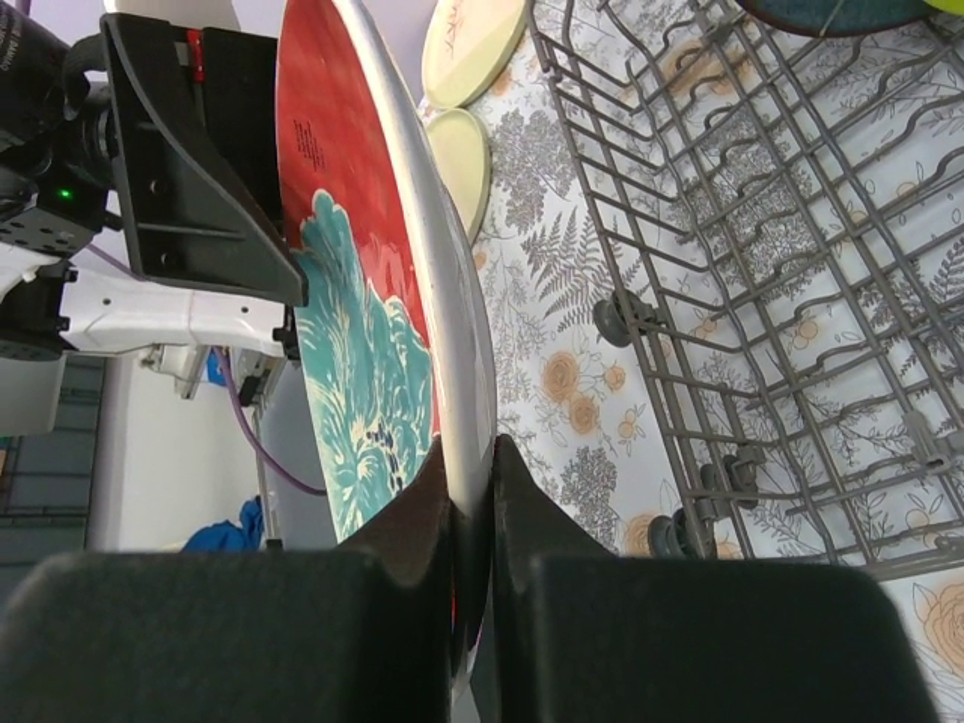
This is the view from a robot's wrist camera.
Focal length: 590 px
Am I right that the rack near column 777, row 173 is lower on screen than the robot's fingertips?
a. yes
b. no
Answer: b
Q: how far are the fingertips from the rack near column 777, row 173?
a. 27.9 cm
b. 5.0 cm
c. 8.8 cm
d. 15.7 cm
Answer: a
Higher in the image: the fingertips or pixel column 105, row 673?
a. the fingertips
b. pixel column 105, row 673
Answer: a
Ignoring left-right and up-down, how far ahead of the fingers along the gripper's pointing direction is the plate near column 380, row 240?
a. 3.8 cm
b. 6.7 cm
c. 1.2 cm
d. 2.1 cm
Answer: b
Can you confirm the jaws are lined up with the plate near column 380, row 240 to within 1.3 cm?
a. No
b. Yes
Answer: a
